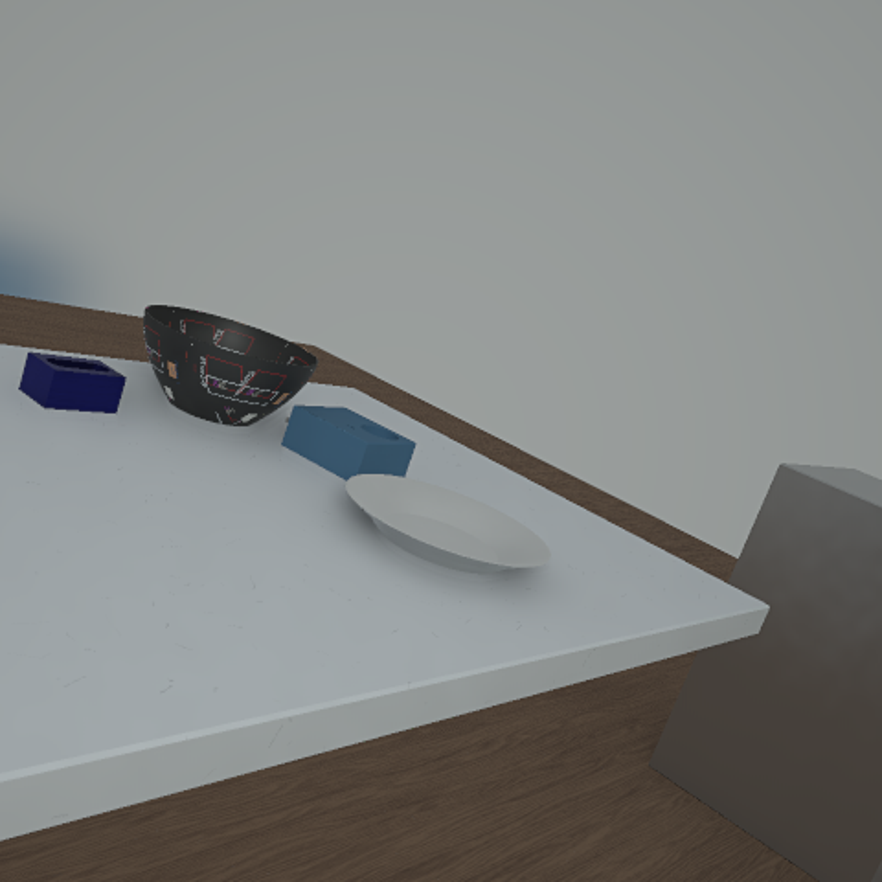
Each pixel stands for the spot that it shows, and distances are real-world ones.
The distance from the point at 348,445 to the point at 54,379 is 235 mm.
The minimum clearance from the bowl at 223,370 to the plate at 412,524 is 120 mm.
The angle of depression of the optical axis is 12°.
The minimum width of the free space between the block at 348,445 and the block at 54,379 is 145 mm.
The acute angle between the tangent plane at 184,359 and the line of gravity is 21°.
